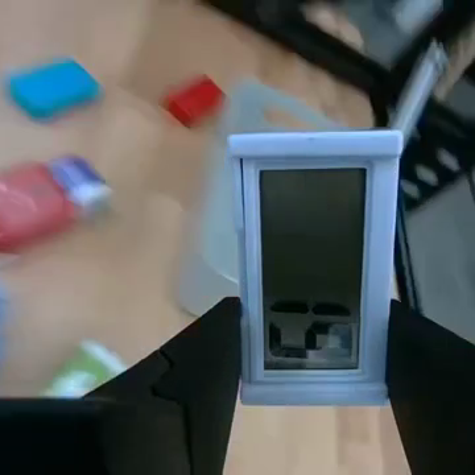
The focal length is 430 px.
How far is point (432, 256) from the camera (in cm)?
201.9
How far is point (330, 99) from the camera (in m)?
0.58
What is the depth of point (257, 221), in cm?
9.4
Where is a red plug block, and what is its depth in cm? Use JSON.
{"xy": [194, 100], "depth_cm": 41.8}
